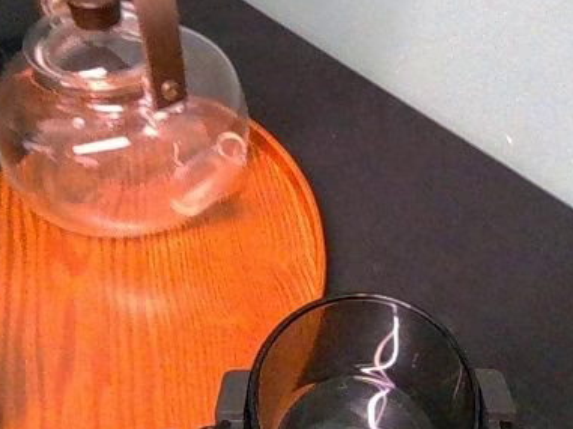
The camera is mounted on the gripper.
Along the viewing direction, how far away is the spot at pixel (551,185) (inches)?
approximately 15.2 in
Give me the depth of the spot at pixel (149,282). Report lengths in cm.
approximately 33.0 cm
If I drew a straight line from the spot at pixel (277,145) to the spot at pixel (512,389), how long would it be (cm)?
approximately 20.4 cm
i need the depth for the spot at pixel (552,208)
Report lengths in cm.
approximately 37.2 cm
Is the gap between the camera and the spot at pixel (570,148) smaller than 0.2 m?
no
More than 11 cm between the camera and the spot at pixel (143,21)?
yes
